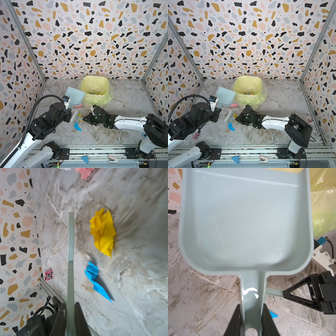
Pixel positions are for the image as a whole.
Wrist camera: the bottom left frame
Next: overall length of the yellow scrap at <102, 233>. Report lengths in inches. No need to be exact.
3 in
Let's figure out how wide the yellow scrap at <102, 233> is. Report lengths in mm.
38 mm
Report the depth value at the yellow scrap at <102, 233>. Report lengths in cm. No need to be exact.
17 cm
